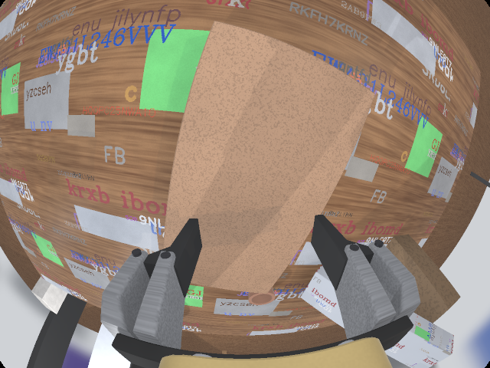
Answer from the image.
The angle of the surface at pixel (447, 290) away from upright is 0°.
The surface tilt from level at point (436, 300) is 90°.
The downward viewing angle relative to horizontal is 64°.
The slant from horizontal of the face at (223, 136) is 0°.
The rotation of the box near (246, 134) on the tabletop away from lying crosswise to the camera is 72°.
